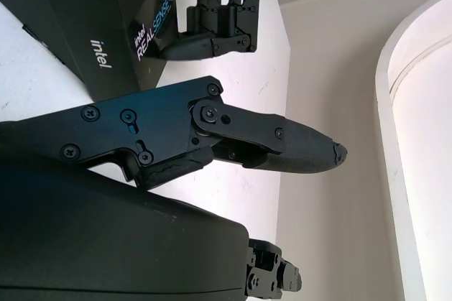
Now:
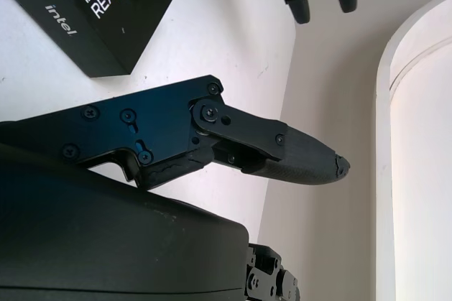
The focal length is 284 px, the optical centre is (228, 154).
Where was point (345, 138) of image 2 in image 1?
[351, 146]
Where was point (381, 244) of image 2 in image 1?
[403, 251]
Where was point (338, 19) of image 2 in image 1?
[330, 32]
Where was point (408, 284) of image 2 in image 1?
[437, 292]
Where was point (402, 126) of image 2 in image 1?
[407, 129]
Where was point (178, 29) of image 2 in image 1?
hidden
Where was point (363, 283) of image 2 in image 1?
[388, 294]
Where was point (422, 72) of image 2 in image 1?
[419, 74]
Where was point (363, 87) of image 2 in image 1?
[363, 94]
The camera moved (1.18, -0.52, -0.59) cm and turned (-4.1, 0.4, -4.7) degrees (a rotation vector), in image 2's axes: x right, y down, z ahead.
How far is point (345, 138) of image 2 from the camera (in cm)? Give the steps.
In image 1: (351, 146)
Lens distortion: small
Corrected for the turn = (351, 146) rotated by (4.1, -0.4, 4.7) degrees = (350, 136)
Parallax in x = 350 − 345 = 5 px, too small to triangulate
Depth ≈ 75.4 cm
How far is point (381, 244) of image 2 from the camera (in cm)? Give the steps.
In image 1: (403, 251)
Lens distortion: small
Corrected for the turn = (403, 251) rotated by (4.1, -0.4, 4.7) degrees = (389, 242)
Parallax in x = 389 − 381 = 8 px, too small to triangulate
Depth ≈ 52.5 cm
